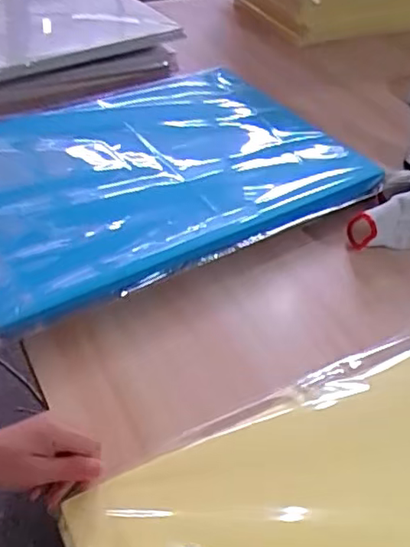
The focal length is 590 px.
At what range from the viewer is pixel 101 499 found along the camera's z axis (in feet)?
1.552

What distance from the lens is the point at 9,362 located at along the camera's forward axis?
5.455 feet

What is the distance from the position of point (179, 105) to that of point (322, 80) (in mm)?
406

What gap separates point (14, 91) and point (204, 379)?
27.01 inches

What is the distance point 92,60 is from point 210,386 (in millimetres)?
690

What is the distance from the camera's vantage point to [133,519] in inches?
18.05

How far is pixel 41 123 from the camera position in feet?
2.951

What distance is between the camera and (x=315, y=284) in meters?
0.692

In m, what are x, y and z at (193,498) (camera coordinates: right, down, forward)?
(-0.009, 0.183, 0.465)

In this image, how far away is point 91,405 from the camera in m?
0.576

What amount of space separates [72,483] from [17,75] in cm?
73.7

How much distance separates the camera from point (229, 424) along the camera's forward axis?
0.532m

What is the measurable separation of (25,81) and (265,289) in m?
0.609

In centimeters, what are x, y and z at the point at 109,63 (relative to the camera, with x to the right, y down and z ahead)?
(-16.0, -35.6, 105.5)

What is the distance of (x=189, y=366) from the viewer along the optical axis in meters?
0.611

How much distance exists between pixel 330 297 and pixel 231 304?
4.60 inches

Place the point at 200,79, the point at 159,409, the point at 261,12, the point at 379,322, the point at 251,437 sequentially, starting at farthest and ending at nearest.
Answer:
1. the point at 261,12
2. the point at 200,79
3. the point at 379,322
4. the point at 159,409
5. the point at 251,437

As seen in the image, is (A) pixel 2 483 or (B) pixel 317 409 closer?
(A) pixel 2 483

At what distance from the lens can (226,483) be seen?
1.558ft

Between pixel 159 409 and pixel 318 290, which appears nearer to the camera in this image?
pixel 159 409

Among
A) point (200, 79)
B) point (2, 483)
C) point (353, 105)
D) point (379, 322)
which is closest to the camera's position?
point (2, 483)

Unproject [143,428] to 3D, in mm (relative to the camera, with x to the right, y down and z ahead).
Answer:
(-57, 147, 552)

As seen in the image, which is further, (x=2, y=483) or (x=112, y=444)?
(x=112, y=444)
